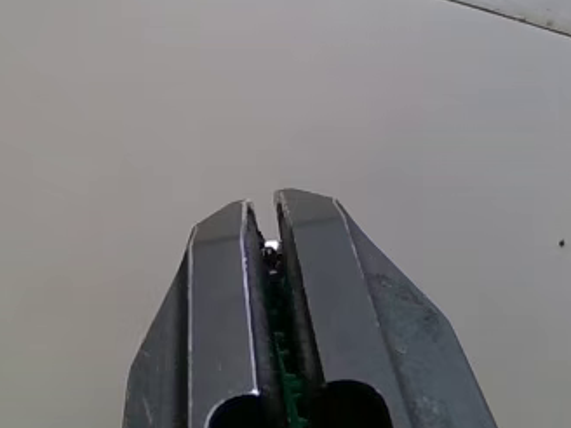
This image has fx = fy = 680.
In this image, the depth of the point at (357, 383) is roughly 6.3 cm.
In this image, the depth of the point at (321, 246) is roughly 7.7 cm.
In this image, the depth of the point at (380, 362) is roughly 6.5 cm.
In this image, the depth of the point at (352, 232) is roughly 7.9 cm.
